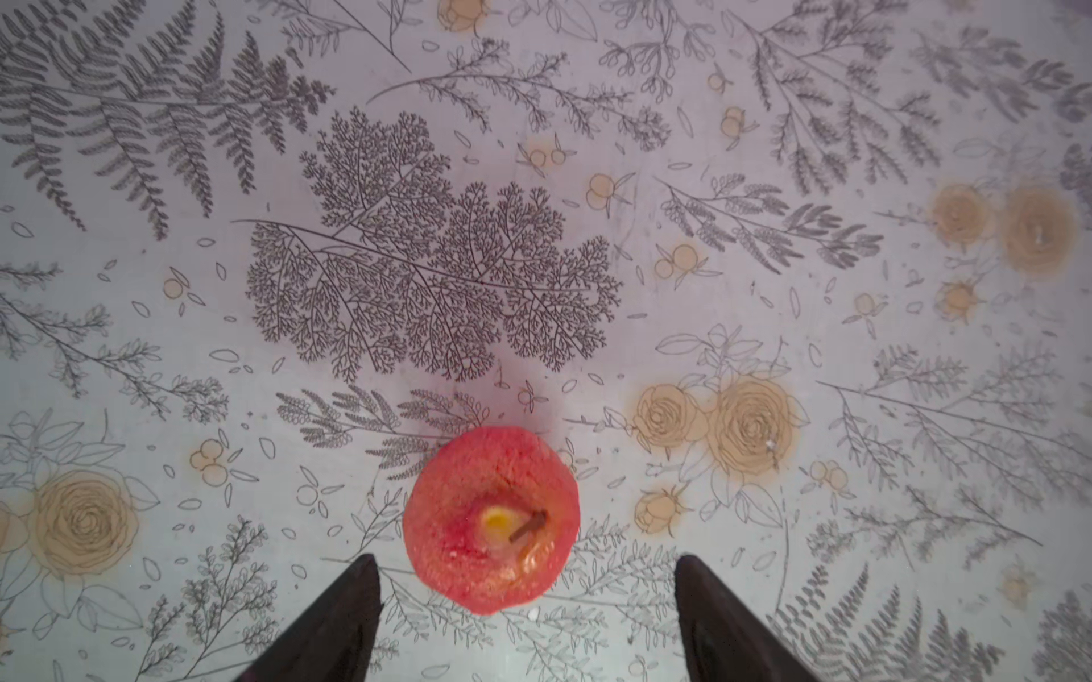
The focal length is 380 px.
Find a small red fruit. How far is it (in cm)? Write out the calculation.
Position in the image: (491, 522)
Opposite edges: (420, 474), (566, 560)
Size in the image = √((566 - 420)² + (560 - 474)²) = 169 px
Actual size ≈ 5.3 cm
Depth = focal length · actual size / size in the image = 380 · 5.3 / 169 = 11.9 cm
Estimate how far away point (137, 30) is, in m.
0.15
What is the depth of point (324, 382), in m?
0.16
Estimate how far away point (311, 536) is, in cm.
15.8
